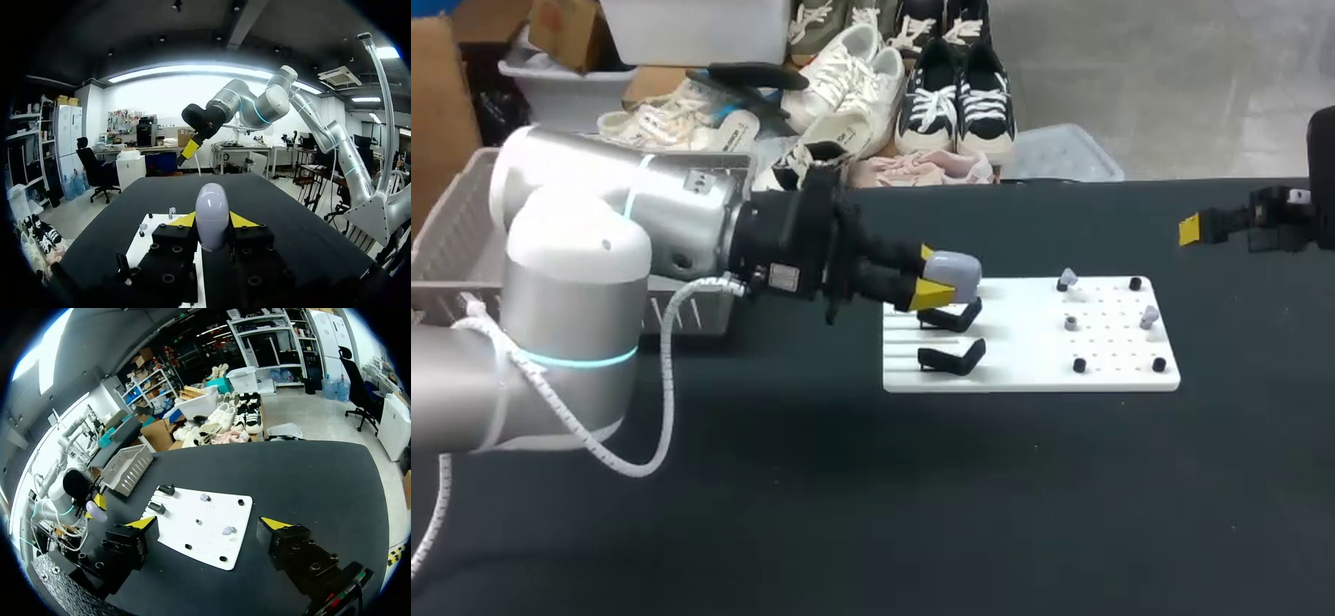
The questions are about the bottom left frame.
[INFO] farther target (the spot at pixel x=222, y=479, the board at pixel x=205, y=523): the spot at pixel x=222, y=479
[INFO] direct distance the board at pixel x=205, y=523–the basket at pixel x=127, y=469: 39 cm
[INFO] camera depth of the basket at pixel x=127, y=469: 47 cm
[INFO] line length the spot at pixel x=266, y=510 to the spot at pixel x=201, y=412: 117 cm
[INFO] distance between the spot at pixel x=115, y=371 and the spot at pixel x=298, y=535: 568 cm
